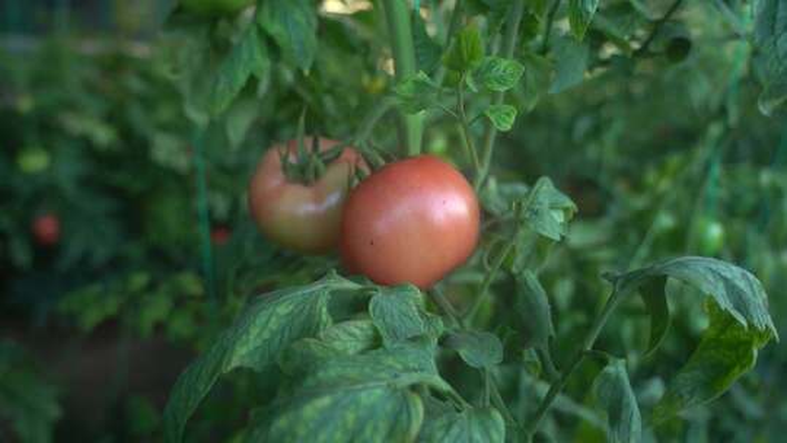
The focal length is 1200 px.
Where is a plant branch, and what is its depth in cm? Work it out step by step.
Pixel: (574, 360)
Edges: (528, 432), (620, 292)
Size in the image = sqrt((620 - 528)**2 + (432 - 292)**2) = 168 px
Actual size ~ 8.5 cm
Depth = focal length * actual size / size in the image = 1200 * 8.5 / 168 = 60.7 cm
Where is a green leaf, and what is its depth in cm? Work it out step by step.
Pixel: (722, 332)
Edges: (709, 258), (713, 398)
Size in the image = sqrt((713 - 709)**2 + (398 - 258)**2) = 140 px
Actual size ~ 7.0 cm
Depth = focal length * actual size / size in the image = 1200 * 7.0 / 140 = 60.0 cm
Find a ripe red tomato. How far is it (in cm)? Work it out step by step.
Pixel: (410, 223)
Edges: (341, 257), (472, 191)
Size in the image = sqrt((472 - 341)**2 + (257 - 191)**2) = 147 px
Actual size ~ 7.6 cm
Depth = focal length * actual size / size in the image = 1200 * 7.6 / 147 = 62.0 cm
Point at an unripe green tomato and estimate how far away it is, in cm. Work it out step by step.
Pixel: (302, 200)
Edges: (263, 232), (357, 152)
Size in the image = sqrt((357 - 263)**2 + (232 - 152)**2) = 123 px
Actual size ~ 7.0 cm
Depth = focal length * actual size / size in the image = 1200 * 7.0 / 123 = 68.3 cm
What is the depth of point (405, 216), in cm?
61.7
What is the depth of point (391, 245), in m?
0.621
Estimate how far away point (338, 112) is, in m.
0.829
